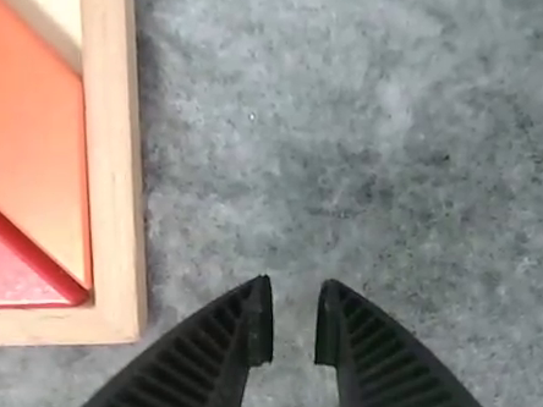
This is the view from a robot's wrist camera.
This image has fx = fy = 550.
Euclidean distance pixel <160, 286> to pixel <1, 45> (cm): 6.6
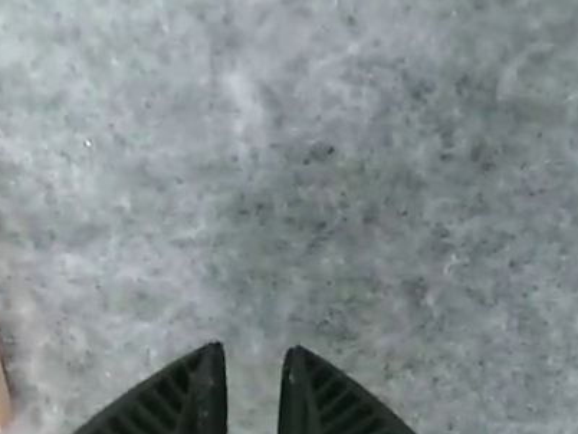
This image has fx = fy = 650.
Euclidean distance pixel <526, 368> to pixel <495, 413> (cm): 1.2
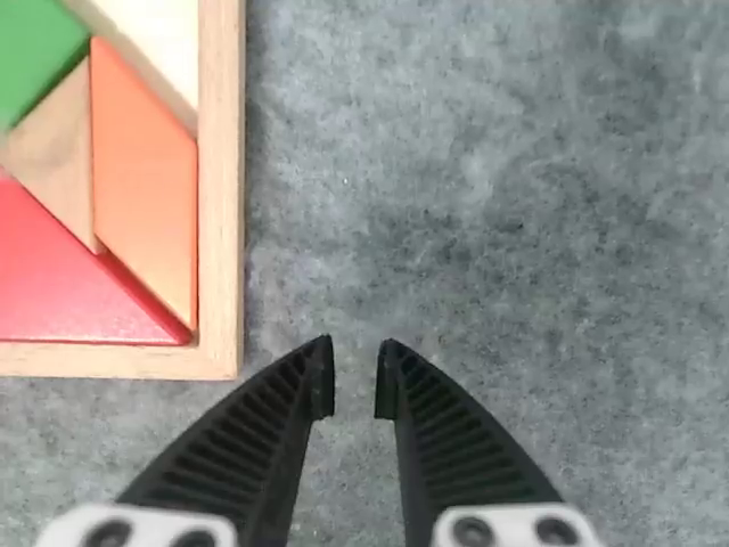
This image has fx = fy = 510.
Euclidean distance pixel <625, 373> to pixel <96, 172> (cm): 15.5
